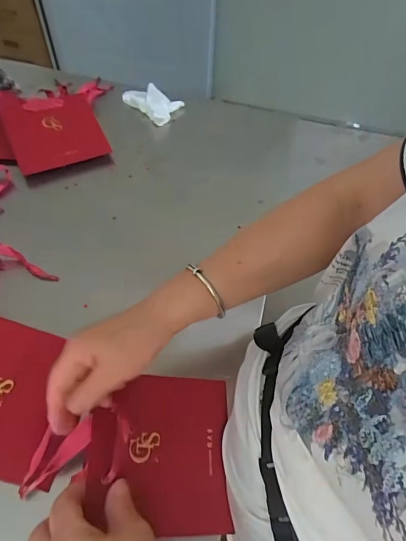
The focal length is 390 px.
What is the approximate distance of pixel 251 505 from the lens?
12.26 inches

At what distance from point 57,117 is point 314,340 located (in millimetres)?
570

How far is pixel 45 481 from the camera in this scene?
0.364 metres

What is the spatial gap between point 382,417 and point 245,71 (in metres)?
0.455

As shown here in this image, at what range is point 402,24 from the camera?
466 mm

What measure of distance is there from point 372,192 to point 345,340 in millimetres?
137

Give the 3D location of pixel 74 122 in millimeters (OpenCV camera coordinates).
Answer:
(-214, -248, 653)

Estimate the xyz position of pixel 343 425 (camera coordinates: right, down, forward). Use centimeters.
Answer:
(8.2, 9.0, 22.6)

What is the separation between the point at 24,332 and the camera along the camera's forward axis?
42.9 cm

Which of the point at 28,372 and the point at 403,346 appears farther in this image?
the point at 28,372

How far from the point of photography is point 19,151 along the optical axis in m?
0.615

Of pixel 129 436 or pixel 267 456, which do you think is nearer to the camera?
pixel 267 456

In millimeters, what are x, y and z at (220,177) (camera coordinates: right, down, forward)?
(28, -147, 618)

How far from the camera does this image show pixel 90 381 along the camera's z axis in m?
0.328

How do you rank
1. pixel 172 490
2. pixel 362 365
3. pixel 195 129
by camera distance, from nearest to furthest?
pixel 362 365
pixel 172 490
pixel 195 129

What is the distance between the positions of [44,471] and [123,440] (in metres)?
0.077

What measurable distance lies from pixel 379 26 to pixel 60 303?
53.8 centimetres

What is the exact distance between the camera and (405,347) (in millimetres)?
196

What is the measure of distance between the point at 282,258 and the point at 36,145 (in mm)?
473

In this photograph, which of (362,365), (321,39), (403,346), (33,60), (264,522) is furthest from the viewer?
(33,60)

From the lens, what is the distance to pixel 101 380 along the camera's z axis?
330 millimetres

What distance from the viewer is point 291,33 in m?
0.441

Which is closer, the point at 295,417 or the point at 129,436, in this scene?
the point at 295,417
